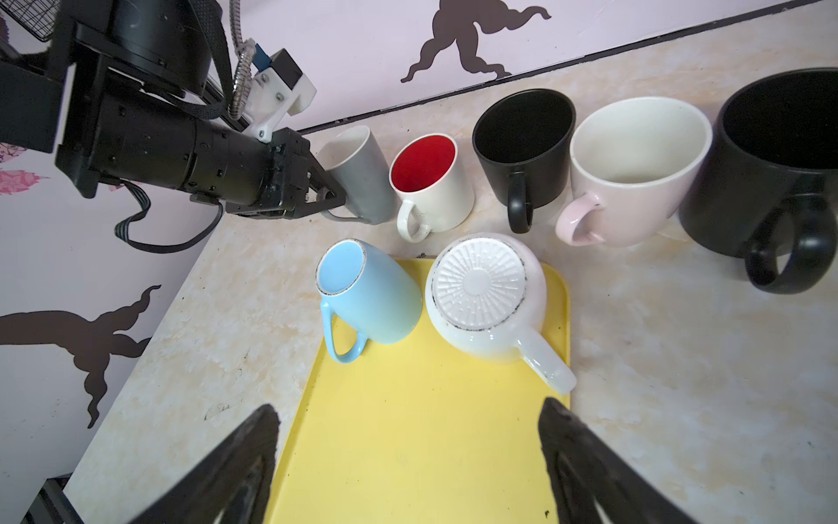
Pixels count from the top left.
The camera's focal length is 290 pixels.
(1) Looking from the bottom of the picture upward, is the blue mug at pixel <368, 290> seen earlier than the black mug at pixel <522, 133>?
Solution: Yes.
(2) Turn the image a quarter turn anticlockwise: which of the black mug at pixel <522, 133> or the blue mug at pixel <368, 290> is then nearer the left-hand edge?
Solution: The black mug.
